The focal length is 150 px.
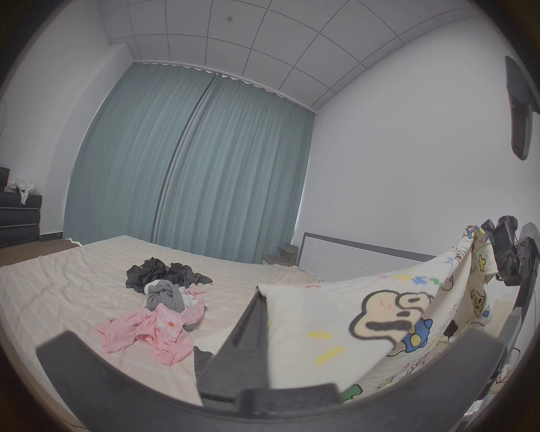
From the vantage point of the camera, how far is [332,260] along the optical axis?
47.04 inches

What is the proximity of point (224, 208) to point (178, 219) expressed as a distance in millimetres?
553

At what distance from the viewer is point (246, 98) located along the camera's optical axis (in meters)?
1.743

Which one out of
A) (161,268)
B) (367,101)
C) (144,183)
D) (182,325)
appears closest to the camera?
(182,325)

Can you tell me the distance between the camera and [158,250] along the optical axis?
108.1 centimetres

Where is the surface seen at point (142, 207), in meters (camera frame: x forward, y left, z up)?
(1.336, 1.442, 0.090)

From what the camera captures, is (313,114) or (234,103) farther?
(313,114)

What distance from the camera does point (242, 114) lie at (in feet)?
5.685

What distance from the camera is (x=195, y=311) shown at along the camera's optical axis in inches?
17.92

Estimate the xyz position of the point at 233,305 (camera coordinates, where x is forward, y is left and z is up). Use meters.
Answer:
(0.657, 0.179, -0.454)

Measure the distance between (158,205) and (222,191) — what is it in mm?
777

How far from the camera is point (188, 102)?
4.801 ft

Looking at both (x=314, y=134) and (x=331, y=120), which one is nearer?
(x=331, y=120)

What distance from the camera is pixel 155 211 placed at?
139.2cm

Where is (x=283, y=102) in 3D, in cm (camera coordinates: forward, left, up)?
(194.8, -23.2, 180.4)

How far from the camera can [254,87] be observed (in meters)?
1.785

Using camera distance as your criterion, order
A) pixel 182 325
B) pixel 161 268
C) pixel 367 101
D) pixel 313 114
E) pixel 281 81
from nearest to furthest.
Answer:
pixel 182 325, pixel 161 268, pixel 367 101, pixel 281 81, pixel 313 114

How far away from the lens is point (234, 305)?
0.651 metres

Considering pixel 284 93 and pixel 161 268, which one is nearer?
pixel 161 268

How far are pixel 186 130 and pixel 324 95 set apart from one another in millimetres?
2034

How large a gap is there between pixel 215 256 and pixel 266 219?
77.9 centimetres

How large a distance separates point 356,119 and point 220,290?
1.984 metres

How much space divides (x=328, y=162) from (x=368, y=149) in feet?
1.843
